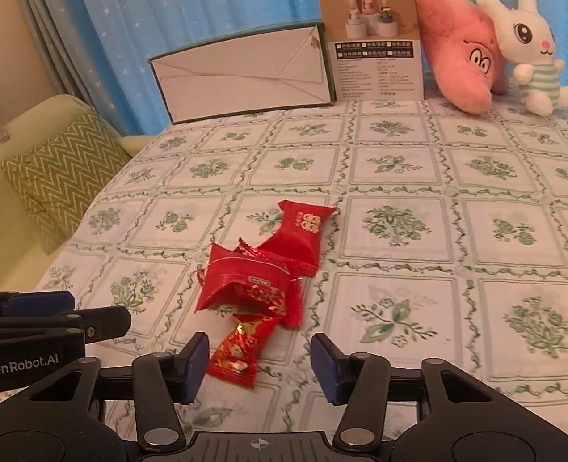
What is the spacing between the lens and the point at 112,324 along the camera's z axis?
16.9cm

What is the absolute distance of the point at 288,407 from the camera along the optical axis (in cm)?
16.3

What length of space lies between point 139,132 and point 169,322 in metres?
1.207

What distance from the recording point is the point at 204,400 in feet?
0.567

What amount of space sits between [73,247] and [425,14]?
541 mm

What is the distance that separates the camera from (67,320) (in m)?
0.133

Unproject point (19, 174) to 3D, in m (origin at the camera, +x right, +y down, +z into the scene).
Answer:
(-0.857, -0.211, 0.837)

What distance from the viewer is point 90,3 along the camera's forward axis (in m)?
0.845

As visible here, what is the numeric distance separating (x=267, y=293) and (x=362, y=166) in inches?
7.08

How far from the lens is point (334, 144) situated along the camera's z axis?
1.197 feet

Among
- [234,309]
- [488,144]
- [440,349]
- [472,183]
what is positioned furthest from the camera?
[488,144]

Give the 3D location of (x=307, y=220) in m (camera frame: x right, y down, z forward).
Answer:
(0.017, -0.008, 0.242)

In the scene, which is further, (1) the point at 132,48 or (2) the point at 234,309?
(1) the point at 132,48

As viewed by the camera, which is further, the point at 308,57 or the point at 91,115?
the point at 91,115

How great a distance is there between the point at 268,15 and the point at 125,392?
0.859 m

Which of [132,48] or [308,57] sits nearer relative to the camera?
[308,57]

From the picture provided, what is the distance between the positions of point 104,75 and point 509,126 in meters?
1.318

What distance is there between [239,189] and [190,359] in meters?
0.247

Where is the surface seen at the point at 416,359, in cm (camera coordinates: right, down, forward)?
(7.6, 7.1, 16.9)

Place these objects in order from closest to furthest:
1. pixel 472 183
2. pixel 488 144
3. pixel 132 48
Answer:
pixel 472 183 → pixel 488 144 → pixel 132 48

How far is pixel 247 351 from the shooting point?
0.178 meters

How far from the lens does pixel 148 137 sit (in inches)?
41.71

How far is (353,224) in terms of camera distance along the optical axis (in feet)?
0.862
